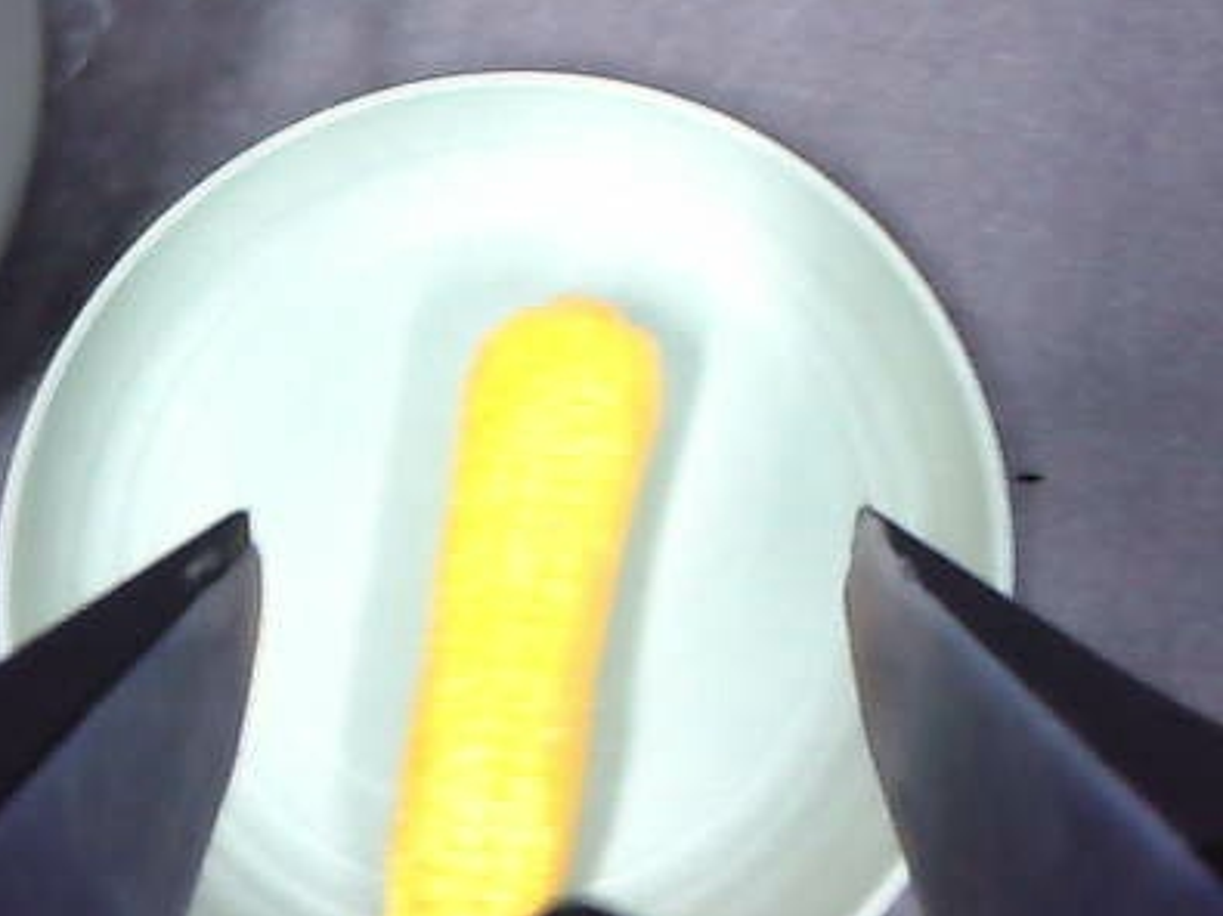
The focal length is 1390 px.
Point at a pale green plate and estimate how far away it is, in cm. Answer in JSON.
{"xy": [267, 360], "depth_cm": 31.3}
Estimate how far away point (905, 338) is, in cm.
29.3
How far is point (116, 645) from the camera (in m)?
0.100
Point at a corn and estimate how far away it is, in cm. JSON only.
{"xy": [565, 388], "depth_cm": 27.2}
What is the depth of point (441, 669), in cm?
25.9
